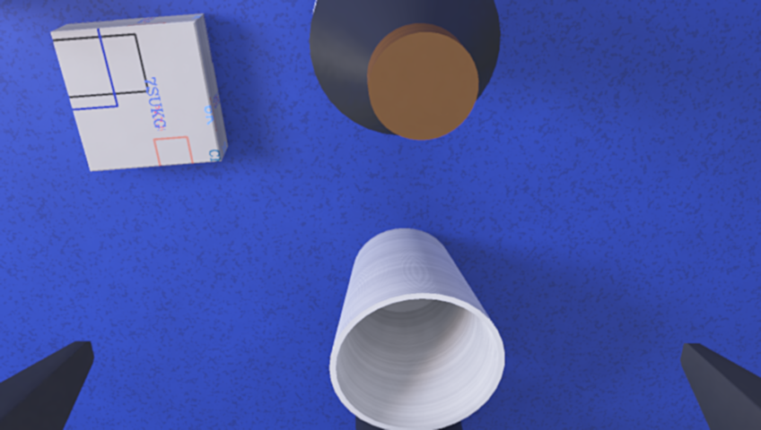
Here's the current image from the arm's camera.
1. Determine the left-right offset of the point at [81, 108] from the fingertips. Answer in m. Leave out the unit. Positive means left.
0.159
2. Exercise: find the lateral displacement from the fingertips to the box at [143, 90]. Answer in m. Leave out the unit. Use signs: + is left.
0.126
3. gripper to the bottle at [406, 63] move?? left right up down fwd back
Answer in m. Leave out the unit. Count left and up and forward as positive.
-0.005, 0.027, 0.088
